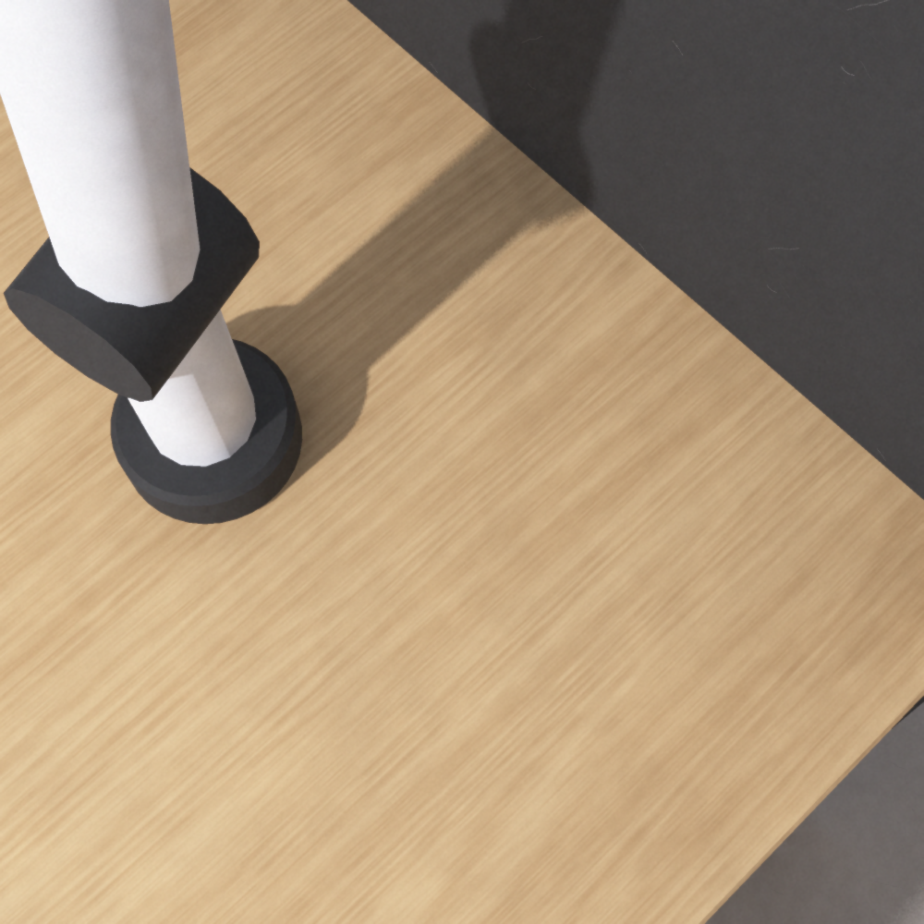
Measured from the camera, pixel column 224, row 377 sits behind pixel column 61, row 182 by 7.7 inches.
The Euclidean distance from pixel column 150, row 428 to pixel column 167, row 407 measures 1.6 inches.
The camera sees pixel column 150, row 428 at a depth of 27.9 inches.
